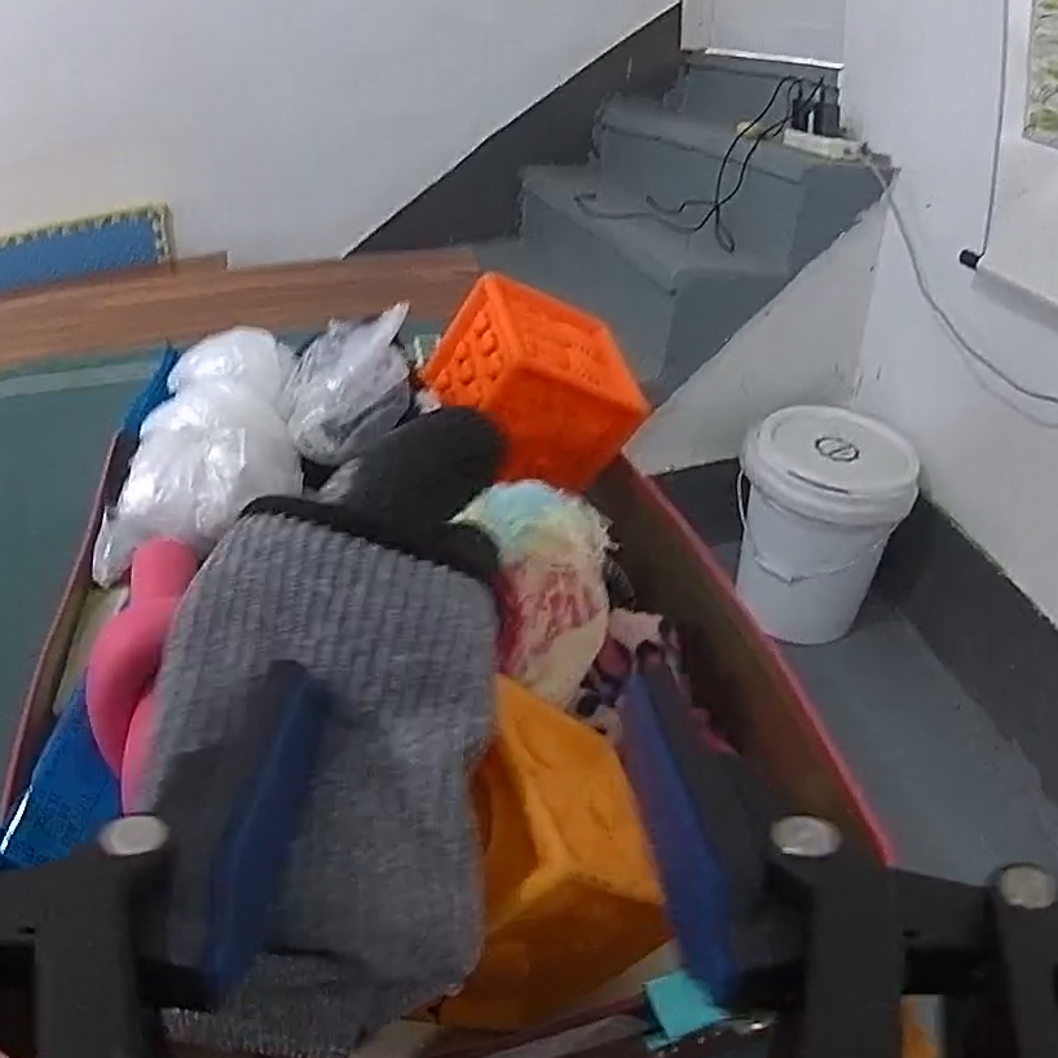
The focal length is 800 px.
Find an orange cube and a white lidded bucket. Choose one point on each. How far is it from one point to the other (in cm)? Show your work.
Orange cube: pixel (536, 375), depth ≈ 23.5 cm
White lidded bucket: pixel (827, 524), depth ≈ 118.4 cm
Gap across the image ≈ 57.0 cm
Depth gap = 118.4 − 23.5 = 94.9 cm
Distance = √(gap across the image² + depth gap²) = √(57.0² + 94.9²) = 110.7 cm
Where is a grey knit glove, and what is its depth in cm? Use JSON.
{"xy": [342, 634], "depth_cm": 12.6}
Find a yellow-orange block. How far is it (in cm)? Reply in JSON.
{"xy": [561, 828], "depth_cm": 12.3}
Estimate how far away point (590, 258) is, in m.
1.623
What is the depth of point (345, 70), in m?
1.780
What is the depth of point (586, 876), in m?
0.116
